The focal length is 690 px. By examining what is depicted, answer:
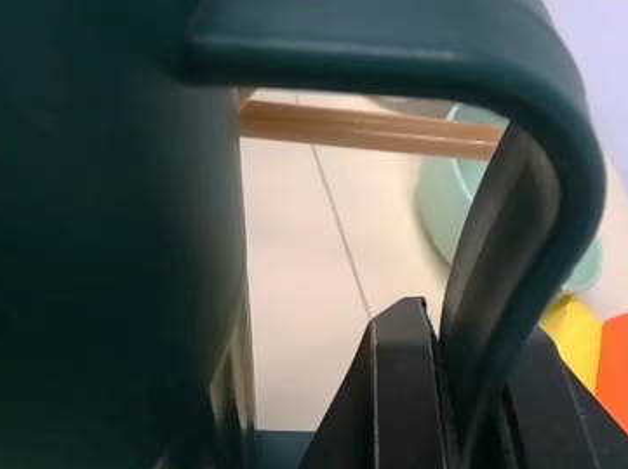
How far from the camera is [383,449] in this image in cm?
6.2

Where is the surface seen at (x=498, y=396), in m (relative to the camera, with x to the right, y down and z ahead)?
(0.018, 0.016, 0.065)

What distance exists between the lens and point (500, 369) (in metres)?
0.06

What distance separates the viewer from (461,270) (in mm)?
74

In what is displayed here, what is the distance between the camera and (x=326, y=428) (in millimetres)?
67

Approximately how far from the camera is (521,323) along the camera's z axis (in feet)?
0.20

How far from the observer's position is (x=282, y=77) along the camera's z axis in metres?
0.06

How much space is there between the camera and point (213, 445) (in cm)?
8.0

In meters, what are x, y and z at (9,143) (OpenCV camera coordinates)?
(-0.023, -0.007, 0.055)

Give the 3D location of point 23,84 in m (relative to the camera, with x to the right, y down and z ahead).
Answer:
(-0.021, -0.011, 0.054)

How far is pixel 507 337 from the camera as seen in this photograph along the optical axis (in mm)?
61

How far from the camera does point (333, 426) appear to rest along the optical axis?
6.7 cm
